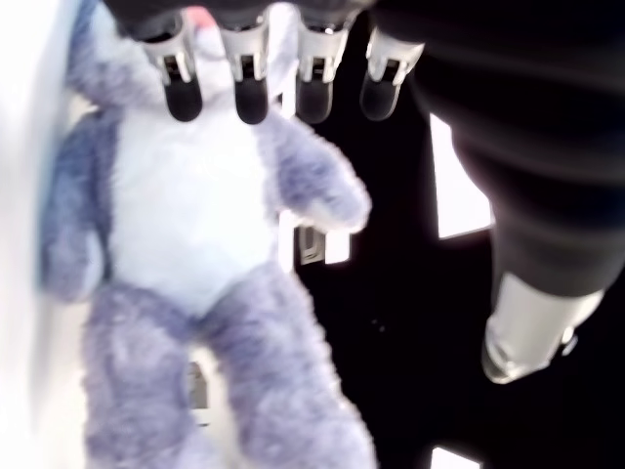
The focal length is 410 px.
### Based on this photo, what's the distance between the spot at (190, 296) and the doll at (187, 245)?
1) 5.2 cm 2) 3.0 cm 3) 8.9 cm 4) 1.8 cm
4) 1.8 cm

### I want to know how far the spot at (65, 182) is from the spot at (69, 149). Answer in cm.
1.3 cm.

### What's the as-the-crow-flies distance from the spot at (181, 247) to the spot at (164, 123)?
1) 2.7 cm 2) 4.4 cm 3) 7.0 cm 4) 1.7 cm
2) 4.4 cm

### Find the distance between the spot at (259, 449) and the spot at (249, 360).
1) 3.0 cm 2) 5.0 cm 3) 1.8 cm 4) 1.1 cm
1) 3.0 cm

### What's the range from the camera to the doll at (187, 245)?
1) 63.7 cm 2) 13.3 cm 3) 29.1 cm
2) 13.3 cm

